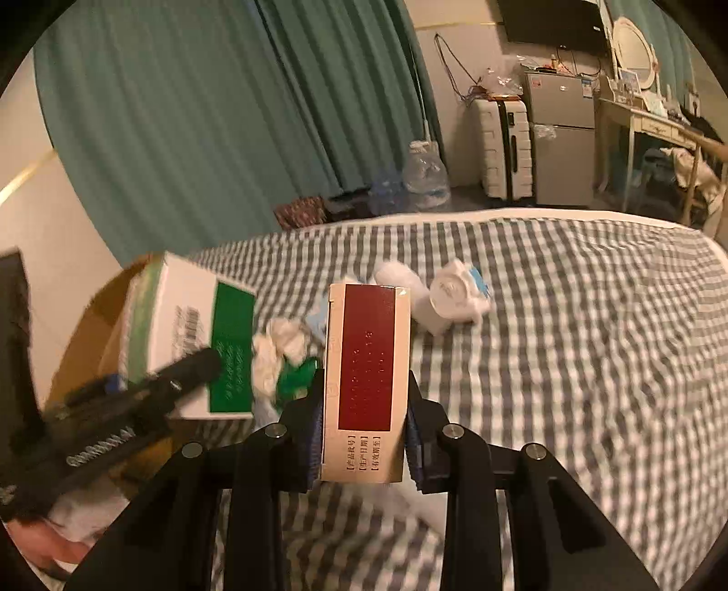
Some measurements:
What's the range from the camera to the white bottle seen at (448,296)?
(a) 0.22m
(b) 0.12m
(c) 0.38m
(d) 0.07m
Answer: (a)
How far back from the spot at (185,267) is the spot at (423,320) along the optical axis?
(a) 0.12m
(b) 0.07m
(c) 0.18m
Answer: (a)
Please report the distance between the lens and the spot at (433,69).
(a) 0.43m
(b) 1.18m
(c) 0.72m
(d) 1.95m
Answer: (b)
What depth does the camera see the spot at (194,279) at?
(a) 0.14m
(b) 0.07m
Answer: (a)
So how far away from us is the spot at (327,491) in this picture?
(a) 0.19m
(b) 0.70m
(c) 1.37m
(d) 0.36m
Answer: (a)
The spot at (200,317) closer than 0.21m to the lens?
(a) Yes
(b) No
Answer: (a)
